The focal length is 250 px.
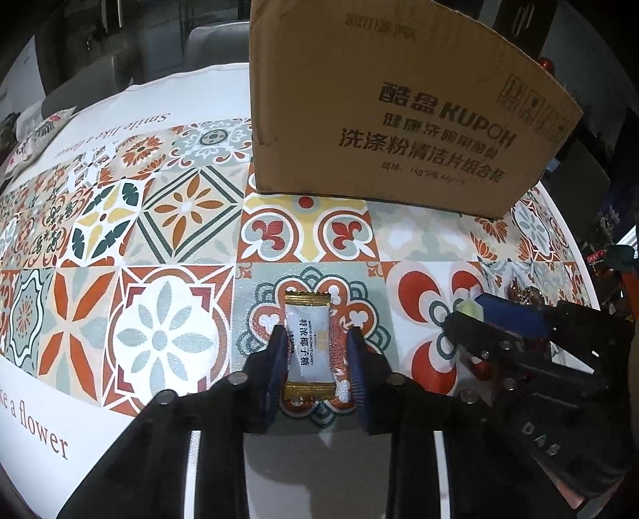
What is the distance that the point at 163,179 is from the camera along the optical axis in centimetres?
17.3

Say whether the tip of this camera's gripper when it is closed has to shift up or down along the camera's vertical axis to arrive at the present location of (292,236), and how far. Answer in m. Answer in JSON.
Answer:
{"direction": "up", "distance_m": 0.057}

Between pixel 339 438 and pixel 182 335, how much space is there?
10.0 cm

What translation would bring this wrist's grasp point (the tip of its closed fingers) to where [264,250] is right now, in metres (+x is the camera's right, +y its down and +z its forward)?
(-0.032, -0.048, 0.019)

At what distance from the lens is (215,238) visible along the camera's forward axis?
0.493 feet

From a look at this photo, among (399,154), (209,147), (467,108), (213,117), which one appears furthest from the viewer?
(213,117)

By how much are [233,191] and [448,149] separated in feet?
0.510

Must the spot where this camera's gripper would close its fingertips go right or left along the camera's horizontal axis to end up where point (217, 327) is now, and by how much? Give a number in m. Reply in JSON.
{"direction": "left", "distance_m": 0.054}

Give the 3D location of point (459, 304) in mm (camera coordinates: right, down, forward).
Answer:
(96, 22, 144)

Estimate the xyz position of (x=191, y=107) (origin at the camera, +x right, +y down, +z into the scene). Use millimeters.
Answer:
(-168, -219, 243)

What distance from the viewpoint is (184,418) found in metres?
0.063

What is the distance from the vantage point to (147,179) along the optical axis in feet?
0.565

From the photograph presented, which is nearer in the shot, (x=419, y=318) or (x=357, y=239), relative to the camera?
(x=419, y=318)

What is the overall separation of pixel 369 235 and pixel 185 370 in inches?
5.60

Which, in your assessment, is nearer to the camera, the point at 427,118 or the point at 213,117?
the point at 427,118

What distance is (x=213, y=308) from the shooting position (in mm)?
129

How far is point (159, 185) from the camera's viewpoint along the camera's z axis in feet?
0.556

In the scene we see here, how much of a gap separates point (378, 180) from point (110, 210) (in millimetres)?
224

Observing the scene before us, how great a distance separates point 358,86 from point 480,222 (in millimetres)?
170

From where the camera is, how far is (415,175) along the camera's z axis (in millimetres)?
151

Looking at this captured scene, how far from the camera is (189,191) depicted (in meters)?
0.168

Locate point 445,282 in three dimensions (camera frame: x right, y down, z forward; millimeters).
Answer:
(89, 8, 154)

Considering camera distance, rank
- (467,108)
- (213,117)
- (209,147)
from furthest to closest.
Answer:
(213,117) > (209,147) > (467,108)

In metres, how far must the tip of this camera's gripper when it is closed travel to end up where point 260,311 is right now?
0.033

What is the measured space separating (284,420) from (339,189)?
0.150 meters

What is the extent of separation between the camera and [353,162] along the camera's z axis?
144 mm

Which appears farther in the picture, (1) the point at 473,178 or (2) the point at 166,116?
(2) the point at 166,116
